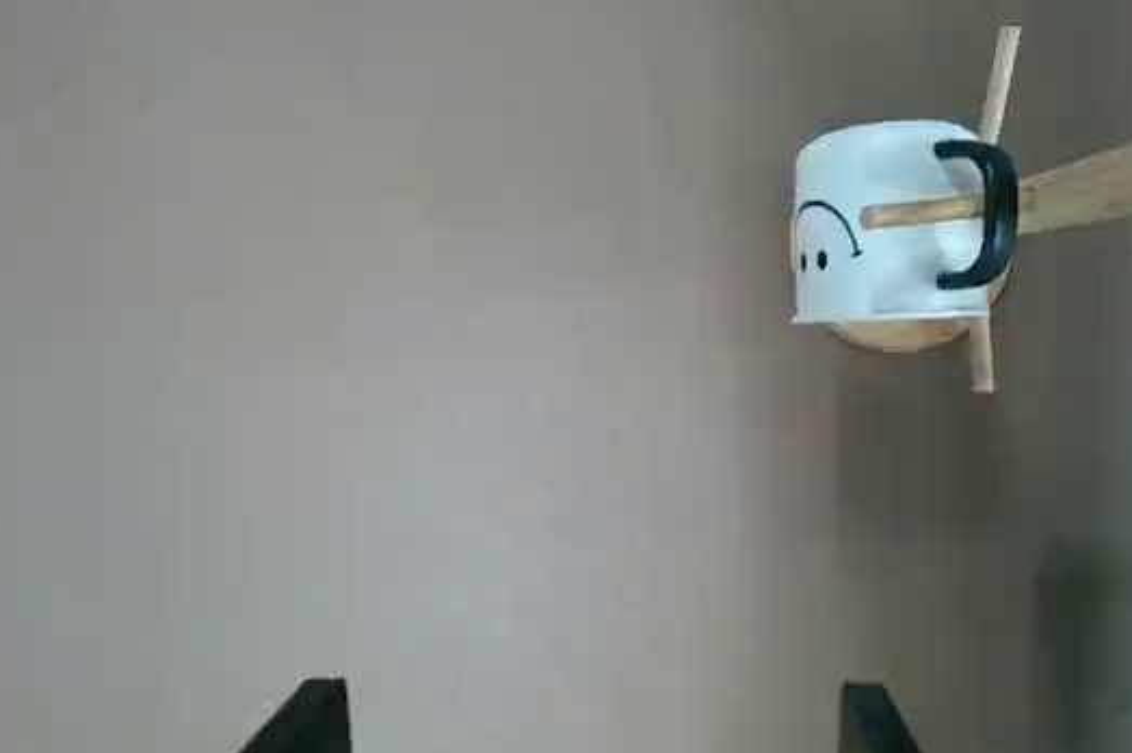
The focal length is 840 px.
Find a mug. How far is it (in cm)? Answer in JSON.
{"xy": [923, 271], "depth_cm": 33.7}
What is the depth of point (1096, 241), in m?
0.573
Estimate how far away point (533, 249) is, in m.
0.571
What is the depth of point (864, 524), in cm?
60.1
